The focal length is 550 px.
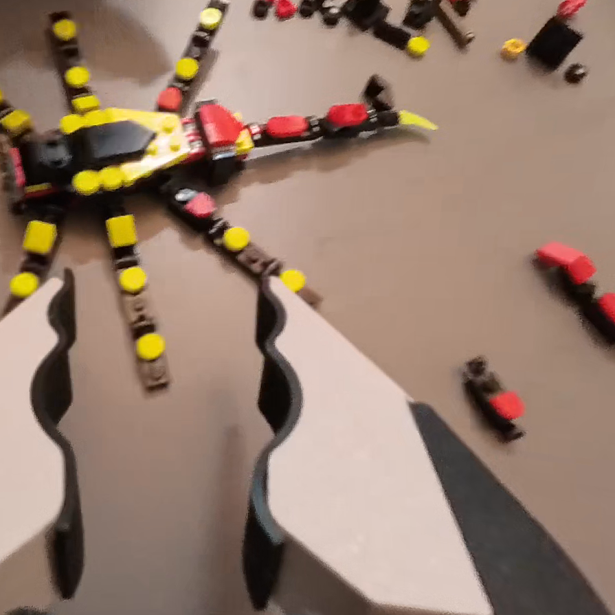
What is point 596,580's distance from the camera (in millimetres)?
189

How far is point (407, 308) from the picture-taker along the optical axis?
8.25 inches

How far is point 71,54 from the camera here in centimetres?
20.5

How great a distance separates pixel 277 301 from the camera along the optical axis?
0.398 ft

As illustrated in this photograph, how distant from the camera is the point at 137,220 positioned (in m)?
0.192

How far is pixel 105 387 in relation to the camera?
0.542 ft

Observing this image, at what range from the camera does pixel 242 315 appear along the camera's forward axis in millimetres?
190

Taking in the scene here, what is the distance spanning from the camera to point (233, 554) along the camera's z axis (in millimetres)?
158
